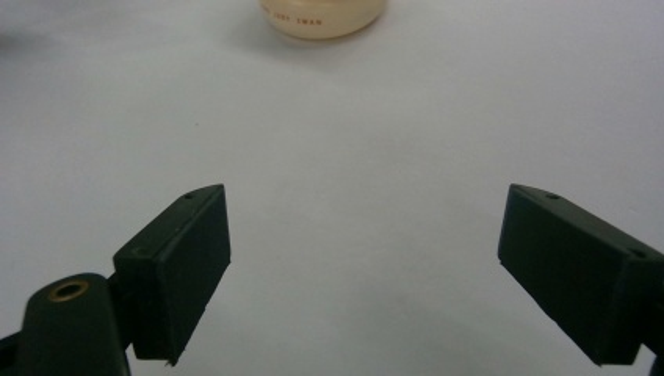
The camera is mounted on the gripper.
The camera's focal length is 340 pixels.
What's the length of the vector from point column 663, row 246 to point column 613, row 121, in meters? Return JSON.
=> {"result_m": 0.075}
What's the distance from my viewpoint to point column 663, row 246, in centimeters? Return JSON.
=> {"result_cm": 15.1}
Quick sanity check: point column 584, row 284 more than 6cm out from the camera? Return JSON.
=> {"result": true}
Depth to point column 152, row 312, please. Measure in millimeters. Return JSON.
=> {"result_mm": 67}
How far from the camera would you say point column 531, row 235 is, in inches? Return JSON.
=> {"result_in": 3.4}
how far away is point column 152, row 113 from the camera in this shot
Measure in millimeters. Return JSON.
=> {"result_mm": 231}
